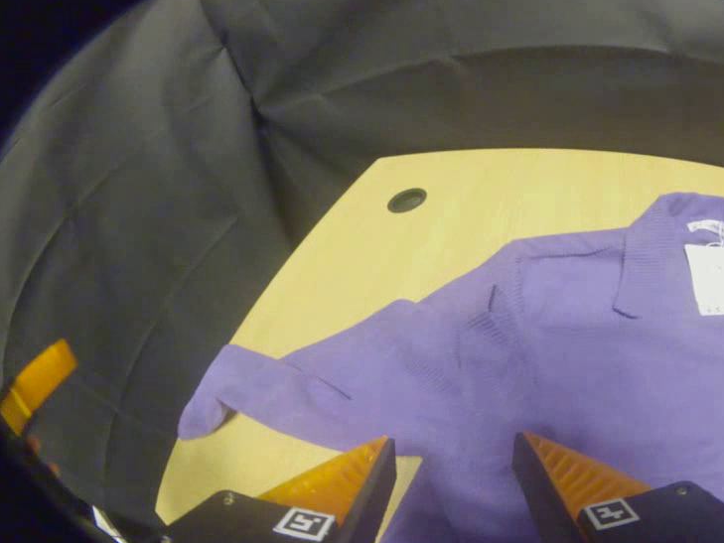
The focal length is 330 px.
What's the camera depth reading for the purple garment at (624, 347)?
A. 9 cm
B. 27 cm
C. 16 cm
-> C. 16 cm
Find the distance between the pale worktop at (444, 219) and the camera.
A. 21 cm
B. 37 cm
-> B. 37 cm
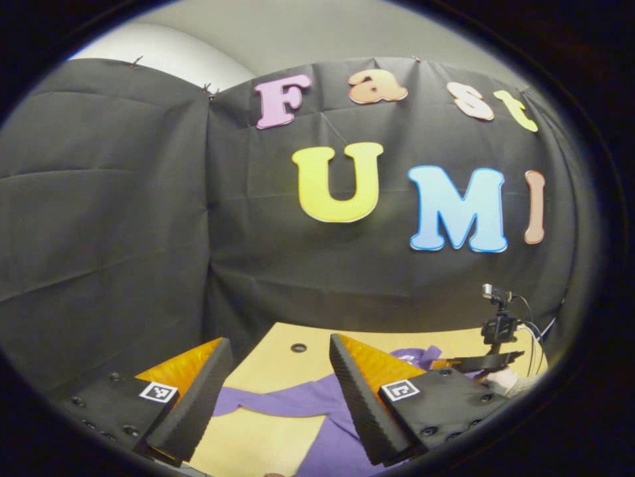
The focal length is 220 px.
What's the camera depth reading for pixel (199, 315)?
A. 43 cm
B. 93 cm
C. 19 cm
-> B. 93 cm
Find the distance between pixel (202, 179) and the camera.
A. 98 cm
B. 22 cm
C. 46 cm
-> A. 98 cm
